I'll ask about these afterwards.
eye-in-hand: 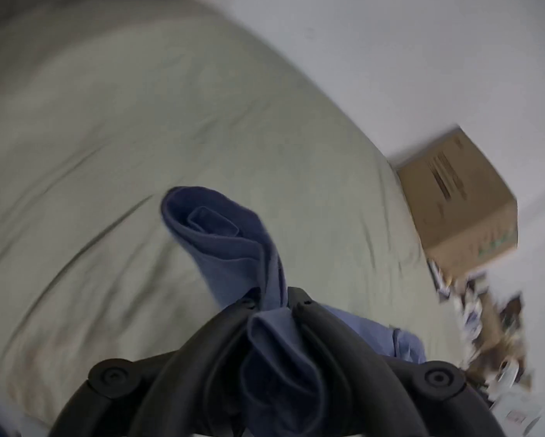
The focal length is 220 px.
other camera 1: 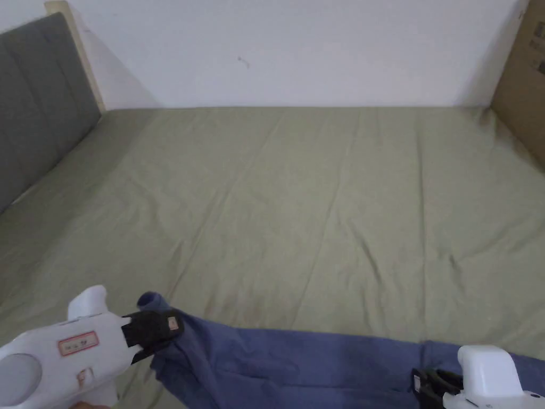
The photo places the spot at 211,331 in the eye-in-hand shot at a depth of 7.4 cm.
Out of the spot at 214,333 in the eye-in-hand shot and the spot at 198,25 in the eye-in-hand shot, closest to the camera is the spot at 214,333 in the eye-in-hand shot.
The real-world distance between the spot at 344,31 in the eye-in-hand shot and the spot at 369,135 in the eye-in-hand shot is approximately 57.1 cm.
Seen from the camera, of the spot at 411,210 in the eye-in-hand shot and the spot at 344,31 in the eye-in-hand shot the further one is the spot at 411,210 in the eye-in-hand shot.
